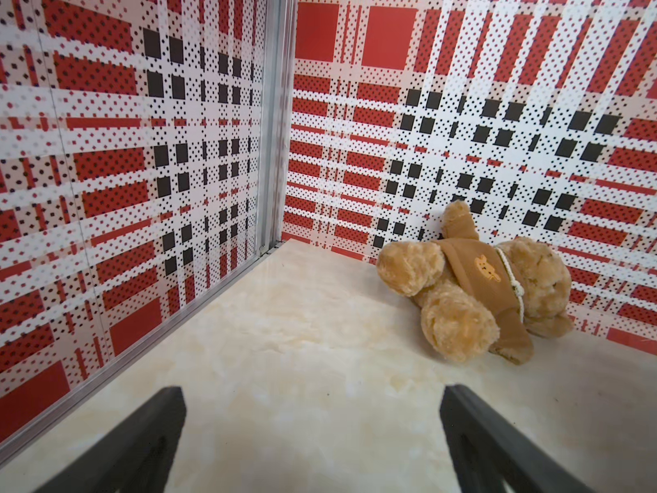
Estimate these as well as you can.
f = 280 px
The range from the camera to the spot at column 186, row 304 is 404mm.
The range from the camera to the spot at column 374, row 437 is 245mm.
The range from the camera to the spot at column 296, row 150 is 538mm.
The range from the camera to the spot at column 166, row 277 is 357mm.
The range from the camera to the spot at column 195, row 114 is 334mm.
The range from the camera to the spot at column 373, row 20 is 428mm.
